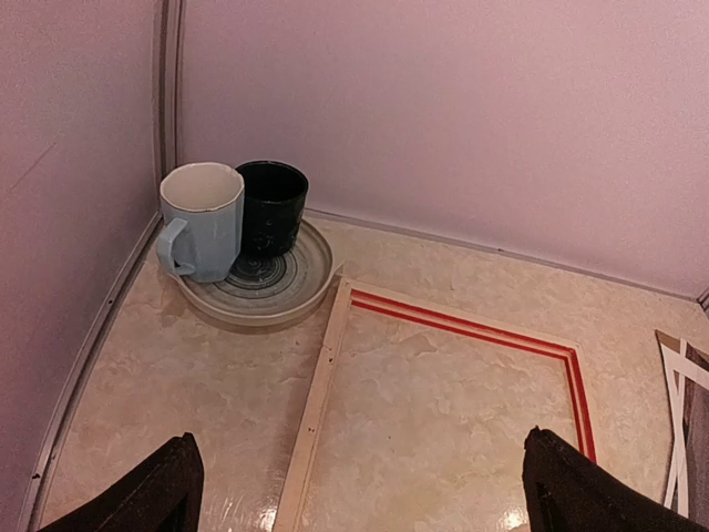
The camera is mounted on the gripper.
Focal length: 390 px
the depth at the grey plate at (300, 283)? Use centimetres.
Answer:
43.8 centimetres, roughly.
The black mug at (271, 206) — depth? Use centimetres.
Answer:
Around 39.3 centimetres.
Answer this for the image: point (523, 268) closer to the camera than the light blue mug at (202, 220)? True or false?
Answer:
false
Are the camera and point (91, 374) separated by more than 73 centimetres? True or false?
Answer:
false
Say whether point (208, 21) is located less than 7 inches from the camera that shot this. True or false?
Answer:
false
